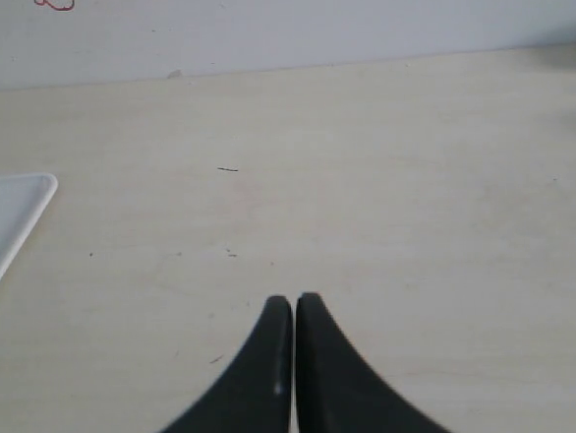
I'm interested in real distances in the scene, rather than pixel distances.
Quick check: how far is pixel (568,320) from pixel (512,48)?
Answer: approx. 0.452 m
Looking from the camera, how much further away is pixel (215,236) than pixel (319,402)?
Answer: approx. 0.319 m
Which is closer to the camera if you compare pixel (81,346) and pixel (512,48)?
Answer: pixel (81,346)
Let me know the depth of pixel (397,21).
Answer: approx. 0.611 m
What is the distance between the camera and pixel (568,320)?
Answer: approx. 0.302 m
